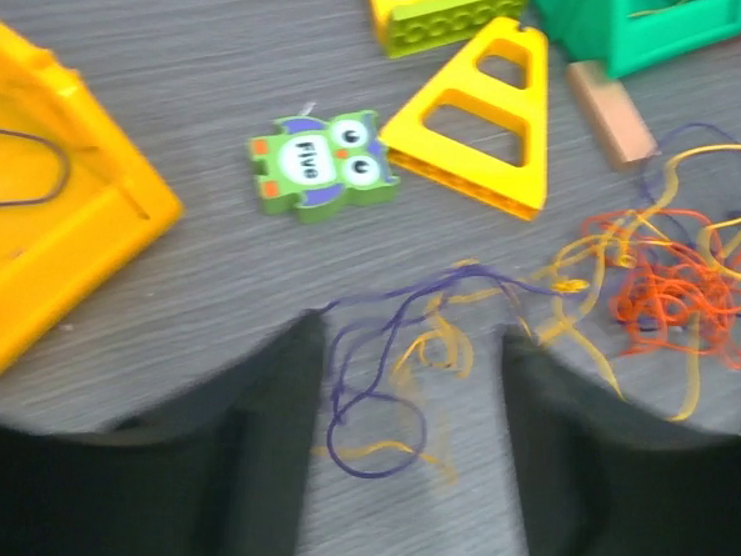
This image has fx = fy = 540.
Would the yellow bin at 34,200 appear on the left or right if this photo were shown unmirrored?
Left.
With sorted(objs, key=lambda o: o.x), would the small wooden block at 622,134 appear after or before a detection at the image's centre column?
After.
